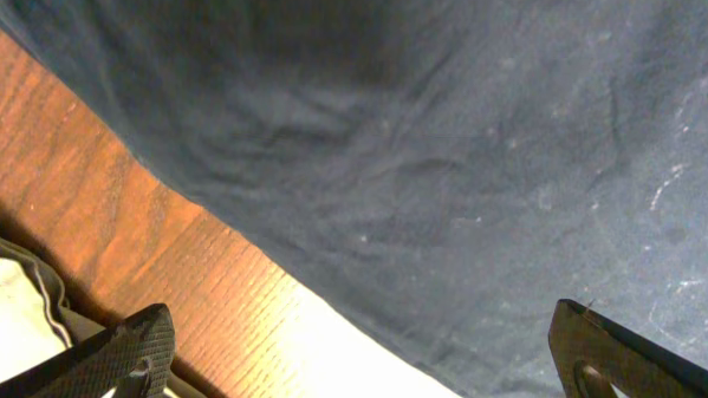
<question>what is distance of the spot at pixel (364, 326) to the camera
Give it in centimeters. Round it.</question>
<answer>20 centimeters</answer>
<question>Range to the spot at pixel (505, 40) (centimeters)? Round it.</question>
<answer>17 centimeters</answer>
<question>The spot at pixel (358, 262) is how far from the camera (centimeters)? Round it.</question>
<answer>20 centimeters</answer>
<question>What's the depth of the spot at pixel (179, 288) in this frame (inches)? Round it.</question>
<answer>8 inches</answer>
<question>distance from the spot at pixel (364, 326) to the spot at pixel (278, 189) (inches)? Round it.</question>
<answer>3 inches</answer>
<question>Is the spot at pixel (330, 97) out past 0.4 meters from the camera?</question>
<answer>no</answer>
